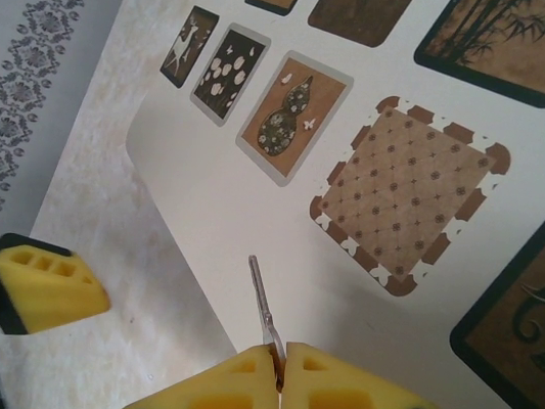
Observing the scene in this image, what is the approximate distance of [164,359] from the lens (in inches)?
11.15

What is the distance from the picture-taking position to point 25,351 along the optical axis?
18.84 inches

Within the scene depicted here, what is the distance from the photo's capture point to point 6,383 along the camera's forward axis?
489 millimetres

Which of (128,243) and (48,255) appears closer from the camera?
(48,255)

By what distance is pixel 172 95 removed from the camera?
0.204m

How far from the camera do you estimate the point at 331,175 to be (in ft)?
0.362

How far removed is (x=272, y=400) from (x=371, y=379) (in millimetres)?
19

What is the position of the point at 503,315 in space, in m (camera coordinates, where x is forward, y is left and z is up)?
(0.071, -0.042, -0.020)

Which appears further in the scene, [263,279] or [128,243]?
[128,243]

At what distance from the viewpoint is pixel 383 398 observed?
67 millimetres

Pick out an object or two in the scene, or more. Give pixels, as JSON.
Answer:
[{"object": "key", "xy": [261, 293]}]

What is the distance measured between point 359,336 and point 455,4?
0.285ft

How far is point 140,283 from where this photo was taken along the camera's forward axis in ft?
1.106

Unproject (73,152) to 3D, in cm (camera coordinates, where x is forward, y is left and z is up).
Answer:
(57.7, 28.6, 7.4)

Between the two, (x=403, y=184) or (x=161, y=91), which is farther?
(x=161, y=91)

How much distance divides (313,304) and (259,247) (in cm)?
2.9

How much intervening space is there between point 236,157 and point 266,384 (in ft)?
0.305

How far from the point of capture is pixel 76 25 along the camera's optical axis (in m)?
0.660
